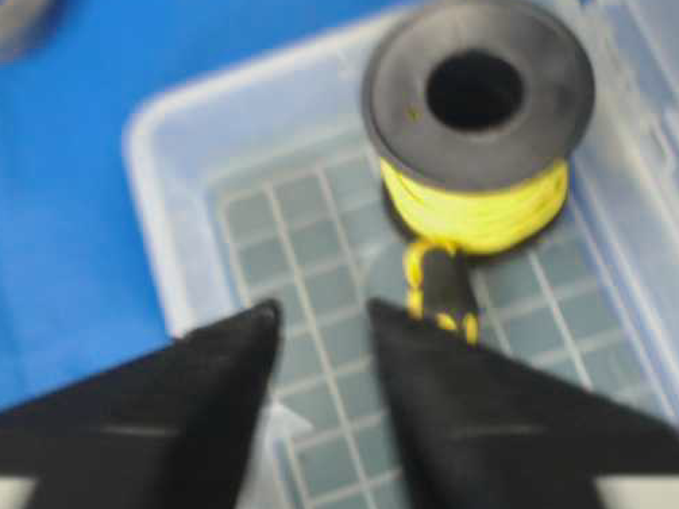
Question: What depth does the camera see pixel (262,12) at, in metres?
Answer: Approximately 0.426 metres.

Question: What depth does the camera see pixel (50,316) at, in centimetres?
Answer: Roughly 41.4 centimetres.

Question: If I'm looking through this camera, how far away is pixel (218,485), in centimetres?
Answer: 11.6 centimetres or so.

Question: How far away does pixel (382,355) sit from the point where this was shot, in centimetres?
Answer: It's 13.7 centimetres away.

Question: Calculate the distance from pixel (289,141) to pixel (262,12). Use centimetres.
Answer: approx 7.0 centimetres

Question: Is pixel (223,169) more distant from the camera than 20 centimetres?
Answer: yep

